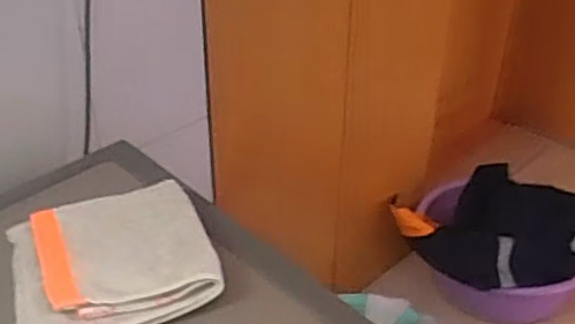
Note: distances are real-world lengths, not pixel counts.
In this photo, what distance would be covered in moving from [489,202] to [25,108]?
1157 mm

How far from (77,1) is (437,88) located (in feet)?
5.217

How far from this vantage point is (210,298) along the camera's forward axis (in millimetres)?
669

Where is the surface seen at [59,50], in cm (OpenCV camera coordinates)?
(-29.8, -14.6, 91.9)

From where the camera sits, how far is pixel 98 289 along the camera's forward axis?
659 mm

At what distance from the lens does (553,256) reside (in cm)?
165.1

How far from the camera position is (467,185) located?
69.85 inches

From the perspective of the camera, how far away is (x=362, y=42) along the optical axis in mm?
2017

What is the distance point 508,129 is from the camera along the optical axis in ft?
7.454

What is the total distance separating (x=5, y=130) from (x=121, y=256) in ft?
1.087

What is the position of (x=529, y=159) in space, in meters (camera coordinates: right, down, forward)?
(0.771, -0.007, 2.311)

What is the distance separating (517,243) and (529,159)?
75.0cm

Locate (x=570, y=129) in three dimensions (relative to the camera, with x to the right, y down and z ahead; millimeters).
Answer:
(905, -103, 2320)

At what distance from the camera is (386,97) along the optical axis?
2.306 meters

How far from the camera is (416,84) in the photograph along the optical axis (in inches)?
89.36

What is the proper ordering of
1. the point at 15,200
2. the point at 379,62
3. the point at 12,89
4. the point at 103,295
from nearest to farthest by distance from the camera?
the point at 103,295 → the point at 15,200 → the point at 12,89 → the point at 379,62

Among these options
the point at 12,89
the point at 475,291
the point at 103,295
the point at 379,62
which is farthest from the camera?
the point at 379,62

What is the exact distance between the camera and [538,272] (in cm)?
164.3

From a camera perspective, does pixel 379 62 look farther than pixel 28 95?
Yes

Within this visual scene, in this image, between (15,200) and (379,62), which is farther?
(379,62)

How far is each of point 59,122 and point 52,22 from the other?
14.3cm

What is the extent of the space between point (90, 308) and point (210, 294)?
11.0 cm
